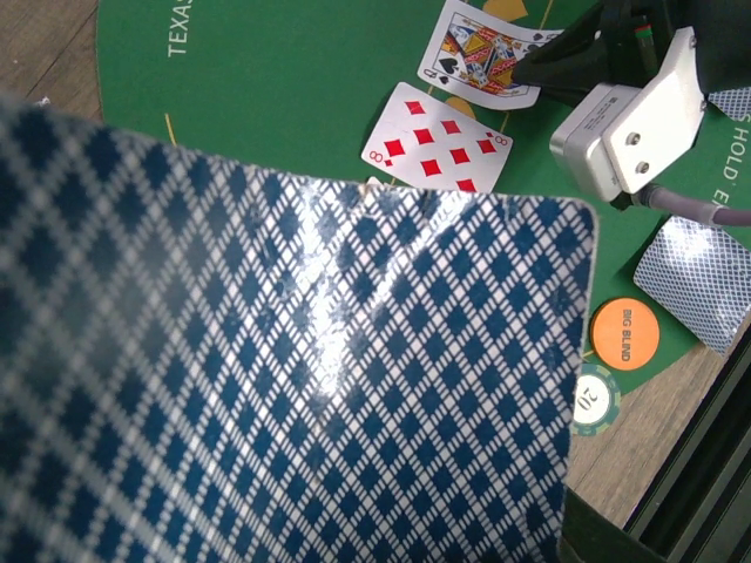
- the orange BIG BLIND disc at column 624, row 333 camera depth: 12.1 inches
- camera range to the playing card at column 424, row 141: 11.5 inches
- the orange BIG BLIND disc at column 624, row 333 measured width: 1.9 inches
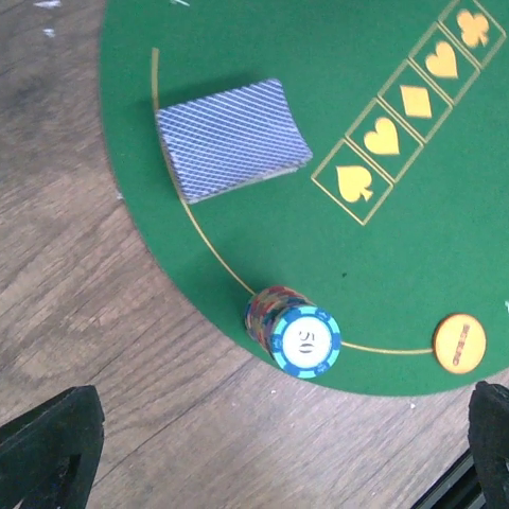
- the blue-and-white diamond-backed card at column 234, row 138 camera depth: 10.8 inches
- the blue-and-white diamond-backed card at column 234, row 138 measured width: 2.4 inches
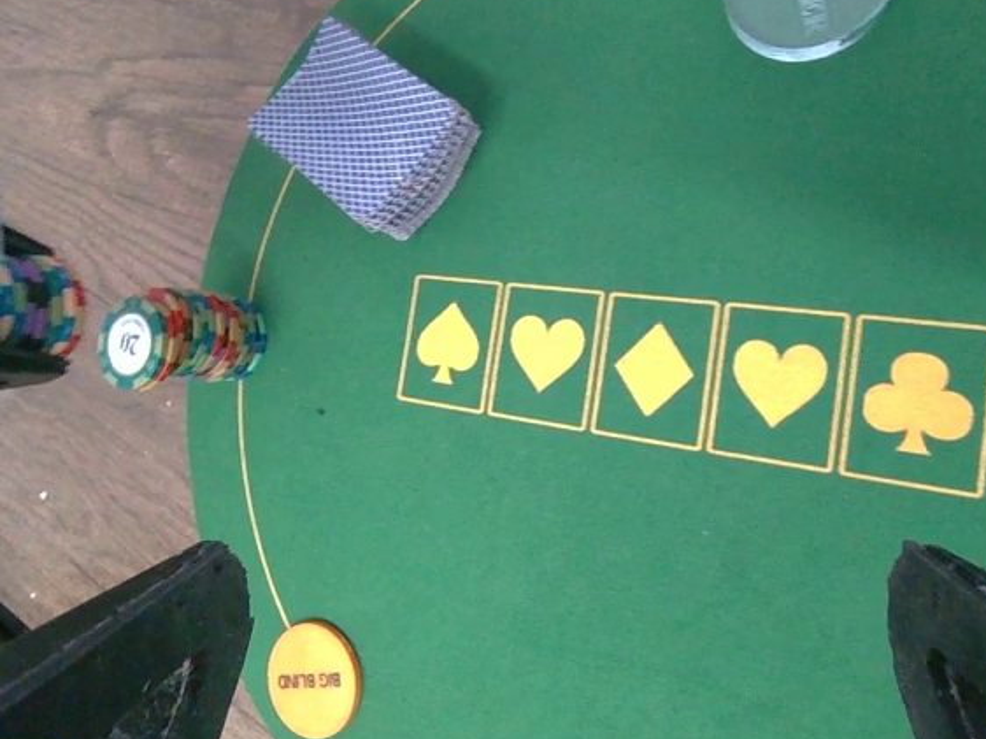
- the blue-and-white diamond-backed card at column 383, row 144 camera depth: 11.2 inches
